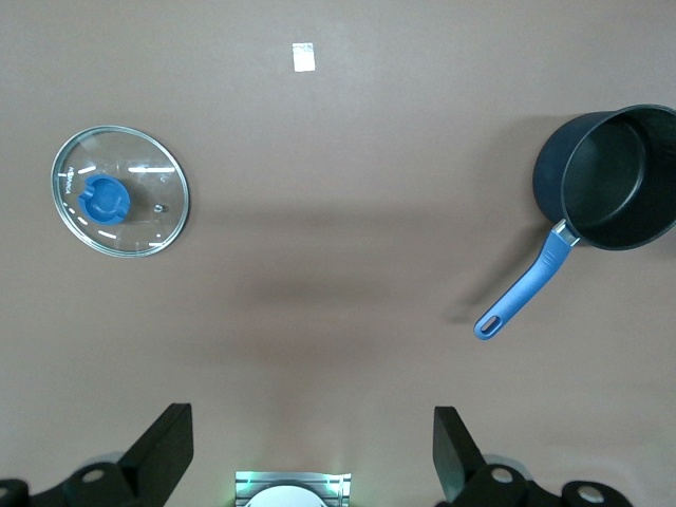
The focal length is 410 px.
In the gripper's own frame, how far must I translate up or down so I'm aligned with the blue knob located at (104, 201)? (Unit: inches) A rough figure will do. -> Up: 4 in.
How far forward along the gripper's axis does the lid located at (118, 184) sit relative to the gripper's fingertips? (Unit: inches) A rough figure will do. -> Roughly 13 in.
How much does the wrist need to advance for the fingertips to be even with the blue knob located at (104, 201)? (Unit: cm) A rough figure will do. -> Roughly 33 cm.
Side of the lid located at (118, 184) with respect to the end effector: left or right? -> Left.
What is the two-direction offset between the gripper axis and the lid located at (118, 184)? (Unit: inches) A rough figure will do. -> Left: 10 in; up: 5 in.
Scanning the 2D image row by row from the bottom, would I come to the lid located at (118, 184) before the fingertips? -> No.
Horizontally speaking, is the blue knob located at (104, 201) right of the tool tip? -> No.
